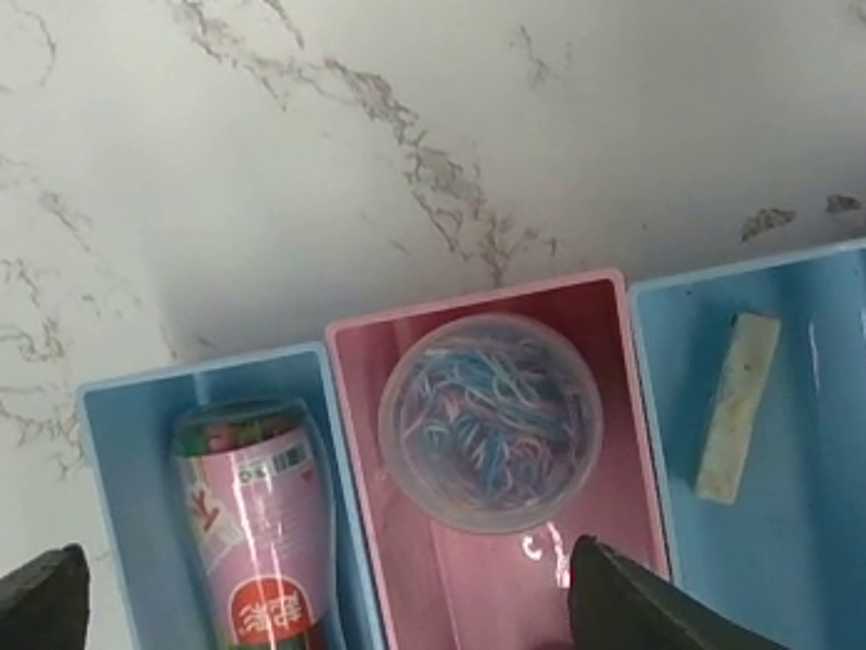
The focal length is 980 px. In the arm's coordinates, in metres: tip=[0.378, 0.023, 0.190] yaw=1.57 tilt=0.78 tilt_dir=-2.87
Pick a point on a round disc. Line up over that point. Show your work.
Round disc: at (491, 424)
Where the gripper would land: (454, 445)
Error right in the image ≈ 0.011 m
Error up in the image ≈ 0.007 m
Image right, in the arm's axes = (cos(yaw), sin(yaw)) = (cos(1.57), sin(1.57)) = (0.001, 1.000)
Image up, in the arm's axes = (-sin(yaw), cos(yaw)) = (-1.000, 0.001)
Move = error right * image right + error up * image up = 0.011 * (0.001, 1.000) + 0.007 * (-1.000, 0.001) = (-0.007, 0.011) m
Target = tip + move = (0.378, 0.023) + (-0.007, 0.011) = (0.371, 0.034) m
Distance to move = sqrt((-0.007)^2 + 0.011^2) = 0.013 m
Already lined up (within 0.02 m)? 0.013 < 0.02, so yes
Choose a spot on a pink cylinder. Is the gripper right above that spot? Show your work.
Pink cylinder: at (265, 616)
Where the gripper would land: (454, 445)
Error right in the image ≈ -0.056 m
Error up in the image ≈ -0.052 m
Image right, in the arm's axes = (cos(yaw), sin(yaw)) = (cos(1.57), sin(1.57)) = (0.001, 1.000)
Image up, in the arm's axes = (-sin(yaw), cos(yaw)) = (-1.000, 0.001)
Move = error right * image right + error up * image up = -0.056 * (0.001, 1.000) + (-0.052) * (-1.000, 0.001) = (0.052, -0.056) m
Target = tip + move = (0.378, 0.023) + (0.052, -0.056) = (0.430, -0.033) m
Distance to move = sqrt(0.052^2 + (-0.056)^2) = 0.076 m
Lined up (within 0.02 m)? 0.076 >= 0.02, so no
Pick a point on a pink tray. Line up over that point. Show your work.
Pink tray: at (486, 616)
Where the gripper would land: (454, 445)
Error right in the image ≈ 0.005 m
Error up in the image ≈ -0.062 m
Image right, in the arm's axes = (cos(yaw), sin(yaw)) = (cos(1.57), sin(1.57)) = (0.001, 1.000)
Image up, in the arm's axes = (-sin(yaw), cos(yaw)) = (-1.000, 0.001)
Move = error right * image right + error up * image up = 0.005 * (0.001, 1.000) + (-0.062) * (-1.000, 0.001) = (0.062, 0.005) m
Target = tip + move = (0.378, 0.023) + (0.062, 0.005) = (0.440, 0.028) m
Distance to move = sqrt(0.062^2 + 0.005^2) = 0.062 m
Already lined up (within 0.02 m)? 0.062 >= 0.02, so no
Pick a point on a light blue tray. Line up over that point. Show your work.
Light blue tray: at (844, 516)
Where the gripper would land: (454, 445)
Error right in the image ≈ 0.113 m
Error up in the image ≈ -0.024 m
Image right, in the arm's axes = (cos(yaw), sin(yaw)) = (cos(1.57), sin(1.57)) = (0.001, 1.000)
Image up, in the arm's axes = (-sin(yaw), cos(yaw)) = (-1.000, 0.001)
Move = error right * image right + error up * image up = 0.113 * (0.001, 1.000) + (-0.024) * (-1.000, 0.001) = (0.024, 0.113) m
Target = tip + move = (0.378, 0.023) + (0.024, 0.113) = (0.402, 0.136) m
Distance to move = sqrt(0.024^2 + 0.113^2) = 0.116 m
Already lined up (within 0.02 m)? 0.116 >= 0.02, so no
